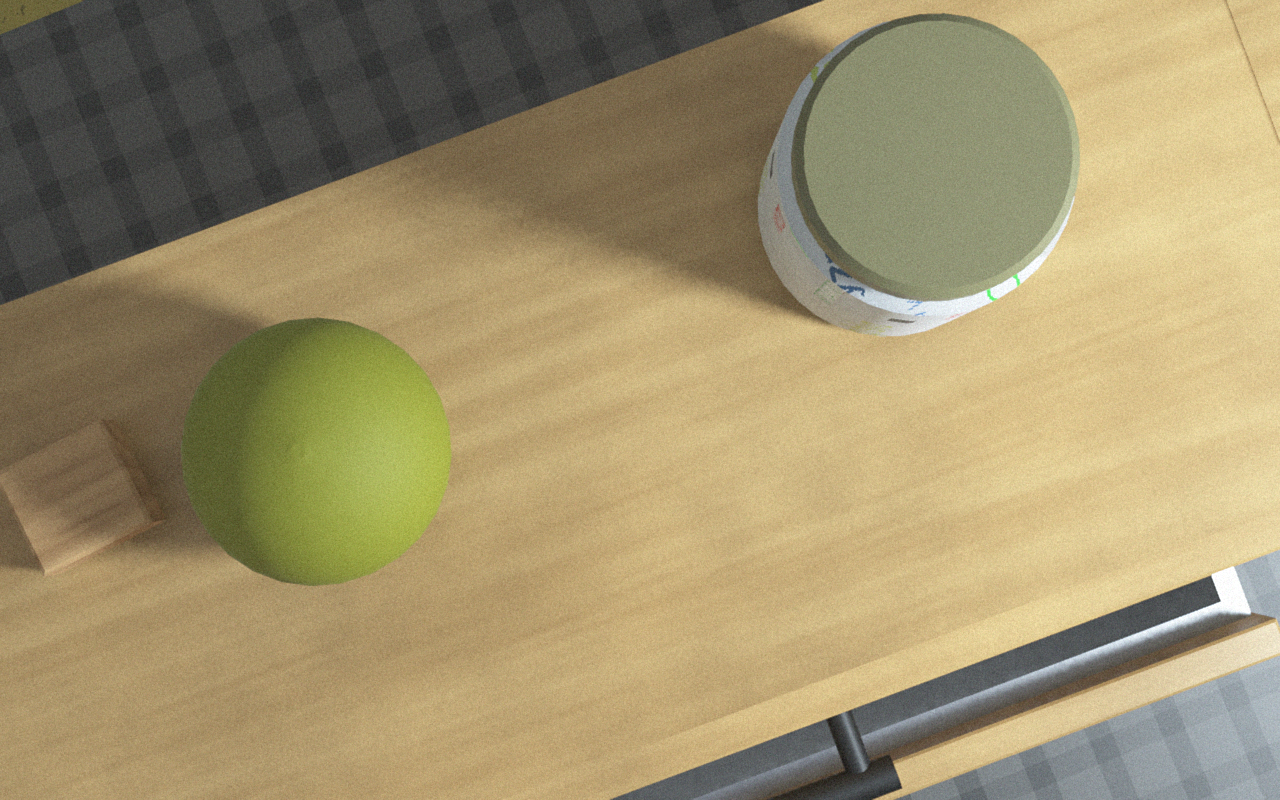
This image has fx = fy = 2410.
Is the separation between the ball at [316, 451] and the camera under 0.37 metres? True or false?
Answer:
false
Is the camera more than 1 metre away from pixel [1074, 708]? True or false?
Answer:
false
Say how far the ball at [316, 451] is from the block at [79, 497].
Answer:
0.082 metres
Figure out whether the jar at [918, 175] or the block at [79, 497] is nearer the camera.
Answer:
the jar
